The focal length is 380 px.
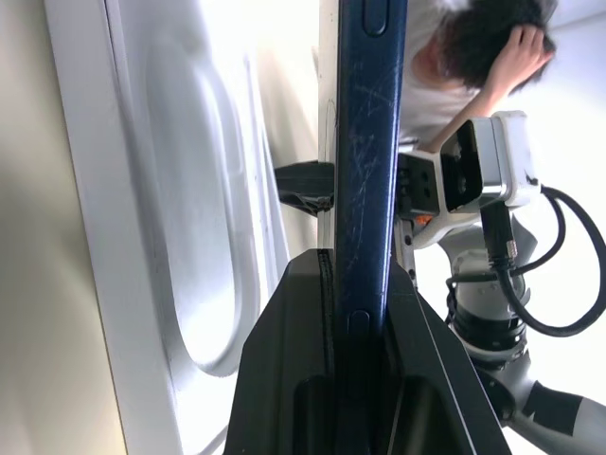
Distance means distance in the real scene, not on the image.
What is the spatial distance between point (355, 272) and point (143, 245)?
0.251 feet

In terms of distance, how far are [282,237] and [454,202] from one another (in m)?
0.10

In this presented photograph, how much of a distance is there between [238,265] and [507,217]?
139 mm

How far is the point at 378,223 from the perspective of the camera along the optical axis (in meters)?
0.06

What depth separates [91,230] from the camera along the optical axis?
0.11 metres

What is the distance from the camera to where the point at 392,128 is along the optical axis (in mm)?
62

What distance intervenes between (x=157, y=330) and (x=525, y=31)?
984 millimetres

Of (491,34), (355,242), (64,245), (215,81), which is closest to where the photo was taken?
(355,242)

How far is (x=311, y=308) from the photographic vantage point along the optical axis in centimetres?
7.0

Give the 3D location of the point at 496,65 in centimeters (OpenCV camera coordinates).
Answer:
(44.2, -37.2, 84.2)

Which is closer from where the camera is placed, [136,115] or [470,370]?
[470,370]

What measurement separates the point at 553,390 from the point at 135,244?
0.38 metres

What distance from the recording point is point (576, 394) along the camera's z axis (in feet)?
1.07

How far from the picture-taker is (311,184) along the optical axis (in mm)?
207

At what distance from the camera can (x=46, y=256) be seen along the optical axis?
0.337 feet

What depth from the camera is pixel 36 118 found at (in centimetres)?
10.4

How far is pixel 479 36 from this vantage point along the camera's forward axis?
0.86m

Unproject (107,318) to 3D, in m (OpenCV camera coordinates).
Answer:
(-0.060, 0.028, 0.114)

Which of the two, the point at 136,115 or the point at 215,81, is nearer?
the point at 136,115

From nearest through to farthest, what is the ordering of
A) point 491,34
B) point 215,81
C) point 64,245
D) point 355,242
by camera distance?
point 355,242
point 64,245
point 215,81
point 491,34

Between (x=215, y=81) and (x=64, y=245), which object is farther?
(x=215, y=81)

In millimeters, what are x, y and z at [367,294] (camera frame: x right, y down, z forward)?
(11, 11, 63)

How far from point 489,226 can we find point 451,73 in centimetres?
86.6
